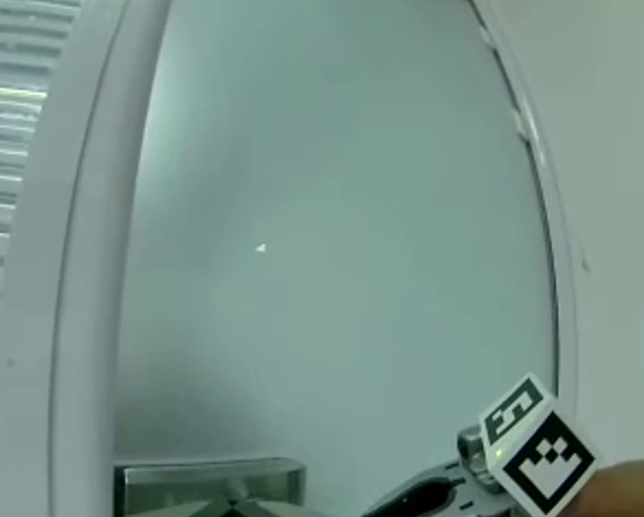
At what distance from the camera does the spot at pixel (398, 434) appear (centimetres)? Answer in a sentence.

The spot at pixel (398, 434) is at a depth of 41.2 cm.

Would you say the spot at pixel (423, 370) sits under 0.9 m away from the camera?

yes

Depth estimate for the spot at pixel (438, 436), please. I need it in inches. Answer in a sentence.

The spot at pixel (438, 436) has a depth from the camera of 18.4 in.

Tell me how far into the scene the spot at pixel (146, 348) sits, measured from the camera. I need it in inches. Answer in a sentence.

From the lens, the spot at pixel (146, 348) is about 9.3 in away.

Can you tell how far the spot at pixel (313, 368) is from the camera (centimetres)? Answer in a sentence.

The range from the camera to the spot at pixel (313, 368) is 34.4 cm.

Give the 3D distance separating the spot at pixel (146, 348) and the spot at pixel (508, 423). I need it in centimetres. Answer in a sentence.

The 3D distance between the spot at pixel (146, 348) and the spot at pixel (508, 423) comes to 29.1 cm.

